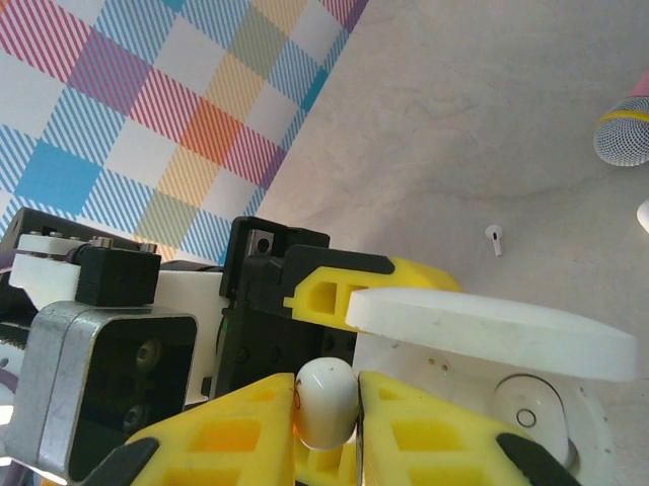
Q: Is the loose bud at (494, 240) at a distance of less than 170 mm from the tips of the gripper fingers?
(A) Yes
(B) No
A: (B)
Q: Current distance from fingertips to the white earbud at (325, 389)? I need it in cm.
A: 0.9 cm
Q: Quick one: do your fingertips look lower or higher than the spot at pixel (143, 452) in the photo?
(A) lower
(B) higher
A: (B)
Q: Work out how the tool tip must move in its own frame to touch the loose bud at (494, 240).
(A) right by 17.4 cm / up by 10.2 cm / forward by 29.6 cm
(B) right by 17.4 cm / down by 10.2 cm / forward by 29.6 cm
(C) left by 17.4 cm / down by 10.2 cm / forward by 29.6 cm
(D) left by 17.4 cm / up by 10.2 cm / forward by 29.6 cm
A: (B)
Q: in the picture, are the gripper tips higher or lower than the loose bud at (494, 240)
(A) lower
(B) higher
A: (A)
